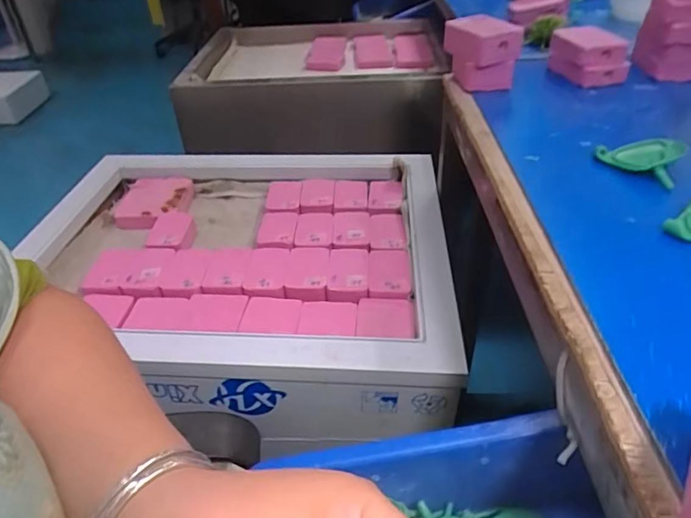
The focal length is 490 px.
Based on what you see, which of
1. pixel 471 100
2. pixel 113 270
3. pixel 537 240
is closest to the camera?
pixel 537 240

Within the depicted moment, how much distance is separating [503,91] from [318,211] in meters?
0.27

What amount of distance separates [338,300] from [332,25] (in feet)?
2.57

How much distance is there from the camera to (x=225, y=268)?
0.55 meters

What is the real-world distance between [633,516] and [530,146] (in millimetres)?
269

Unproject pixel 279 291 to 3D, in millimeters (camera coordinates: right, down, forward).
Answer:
(-72, 35, 527)

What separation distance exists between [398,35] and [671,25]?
724 mm

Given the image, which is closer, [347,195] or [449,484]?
[449,484]

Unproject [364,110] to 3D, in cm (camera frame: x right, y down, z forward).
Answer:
(3.3, -26.3, 87.1)

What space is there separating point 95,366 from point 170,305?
0.965ft

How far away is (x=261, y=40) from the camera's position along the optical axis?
1103 mm

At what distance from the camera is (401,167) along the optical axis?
68.2 centimetres

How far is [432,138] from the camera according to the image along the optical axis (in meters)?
0.89

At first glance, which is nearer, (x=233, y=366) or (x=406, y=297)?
(x=233, y=366)

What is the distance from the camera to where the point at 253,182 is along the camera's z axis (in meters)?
0.72

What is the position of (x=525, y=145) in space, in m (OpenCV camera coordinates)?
(0.140, -0.089, 0.389)

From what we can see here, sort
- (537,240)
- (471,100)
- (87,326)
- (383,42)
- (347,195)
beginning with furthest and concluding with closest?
(383,42), (347,195), (471,100), (537,240), (87,326)

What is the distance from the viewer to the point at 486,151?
1.284 ft

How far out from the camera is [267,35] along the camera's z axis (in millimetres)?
1094

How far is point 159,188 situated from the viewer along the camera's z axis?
698 mm

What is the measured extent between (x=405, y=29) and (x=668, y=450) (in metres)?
1.04

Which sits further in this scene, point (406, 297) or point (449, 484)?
point (406, 297)

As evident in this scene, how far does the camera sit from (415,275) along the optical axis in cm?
53.8
